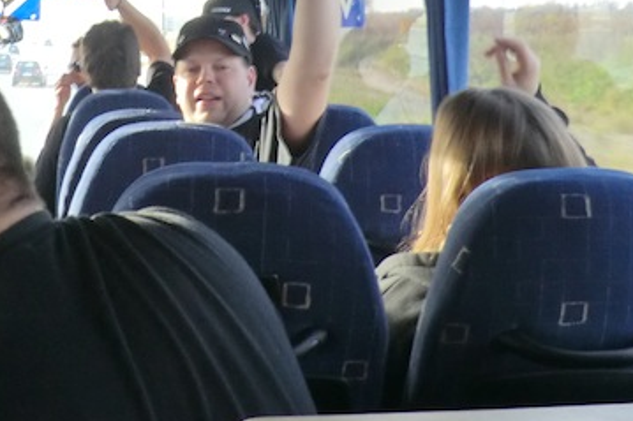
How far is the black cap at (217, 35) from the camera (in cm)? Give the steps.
Opposite edges: (172, 52), (251, 55)
True span ~ 18.0 cm
Span in the image = sqrt((251 - 172)**2 + (55 - 52)**2) = 79 px
Focal length ~ 1220 px
Depth = focal length * true span / span in the image = 1220 * 18.0 / 79 = 278.0 cm
